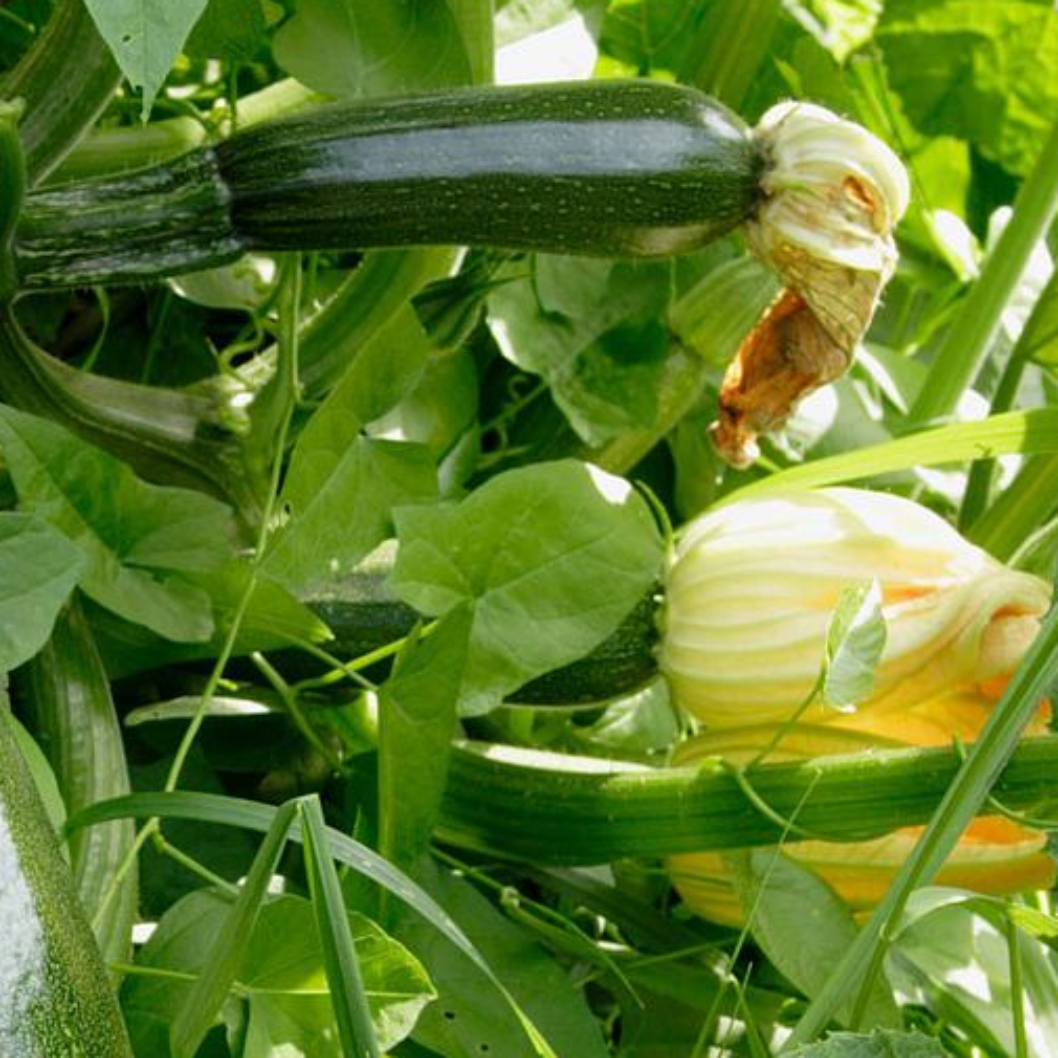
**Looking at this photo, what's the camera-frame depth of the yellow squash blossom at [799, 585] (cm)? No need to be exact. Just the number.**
78

